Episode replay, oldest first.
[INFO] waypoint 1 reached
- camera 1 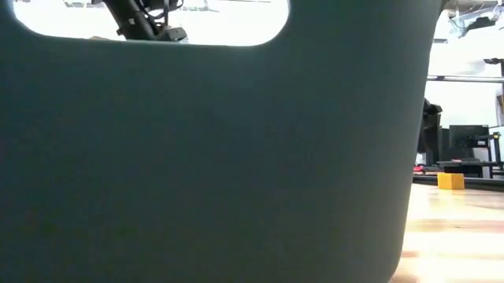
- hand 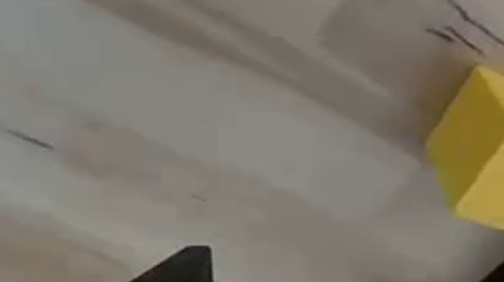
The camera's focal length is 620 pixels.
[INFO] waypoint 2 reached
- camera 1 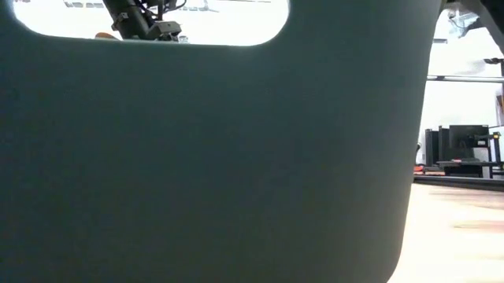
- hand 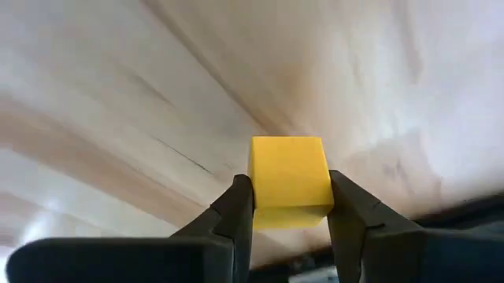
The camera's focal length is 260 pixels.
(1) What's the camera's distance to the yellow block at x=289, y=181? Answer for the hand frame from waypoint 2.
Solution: ~9.4 cm.
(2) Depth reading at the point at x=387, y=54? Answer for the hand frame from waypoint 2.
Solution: ~9.7 cm.
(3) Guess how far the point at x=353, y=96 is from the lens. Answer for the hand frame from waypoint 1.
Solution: ~16.9 cm.
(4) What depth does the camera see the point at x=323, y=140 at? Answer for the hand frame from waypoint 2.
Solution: ~13.1 cm.
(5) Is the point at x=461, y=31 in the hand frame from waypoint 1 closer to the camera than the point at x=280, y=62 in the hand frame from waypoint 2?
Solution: No.
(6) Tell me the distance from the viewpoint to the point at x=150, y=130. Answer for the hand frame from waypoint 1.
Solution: ~17.3 cm.
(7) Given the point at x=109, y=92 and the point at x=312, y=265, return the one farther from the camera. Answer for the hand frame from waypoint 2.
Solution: The point at x=312, y=265.
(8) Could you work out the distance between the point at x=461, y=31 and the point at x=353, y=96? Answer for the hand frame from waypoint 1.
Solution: ~3.3 cm.
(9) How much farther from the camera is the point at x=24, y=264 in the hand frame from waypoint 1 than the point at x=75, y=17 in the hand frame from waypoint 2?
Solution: 11.6 cm.
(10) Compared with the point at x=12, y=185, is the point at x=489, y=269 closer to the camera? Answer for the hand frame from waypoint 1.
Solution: No.
